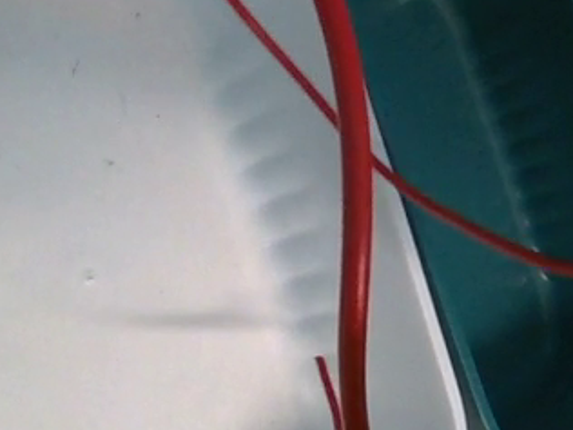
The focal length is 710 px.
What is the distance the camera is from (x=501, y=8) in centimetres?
35.6

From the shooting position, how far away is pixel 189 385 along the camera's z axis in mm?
242

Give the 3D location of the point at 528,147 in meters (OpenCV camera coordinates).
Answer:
(0.128, -0.035, 0.366)

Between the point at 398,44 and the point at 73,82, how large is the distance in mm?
166

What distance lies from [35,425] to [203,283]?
0.236ft

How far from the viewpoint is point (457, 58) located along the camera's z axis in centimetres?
36.9

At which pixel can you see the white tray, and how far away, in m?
(4, 164), 0.222 m

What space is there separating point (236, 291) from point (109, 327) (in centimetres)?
4.9

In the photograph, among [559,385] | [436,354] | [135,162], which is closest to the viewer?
[436,354]

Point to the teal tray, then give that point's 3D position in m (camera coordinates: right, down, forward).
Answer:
(530,164), at (0.130, -0.027, 0.367)

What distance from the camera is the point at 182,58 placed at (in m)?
0.267

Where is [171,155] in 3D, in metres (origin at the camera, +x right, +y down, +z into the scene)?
(-0.040, -0.021, 0.257)

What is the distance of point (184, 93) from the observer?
0.265 m

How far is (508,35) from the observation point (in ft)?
1.178

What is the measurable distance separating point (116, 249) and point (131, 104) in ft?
0.170

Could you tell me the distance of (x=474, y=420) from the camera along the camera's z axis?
23.8cm

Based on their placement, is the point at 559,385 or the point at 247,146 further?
the point at 559,385

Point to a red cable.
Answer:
(349, 164)

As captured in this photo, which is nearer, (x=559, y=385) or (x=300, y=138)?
(x=300, y=138)

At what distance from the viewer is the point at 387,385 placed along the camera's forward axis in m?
0.245
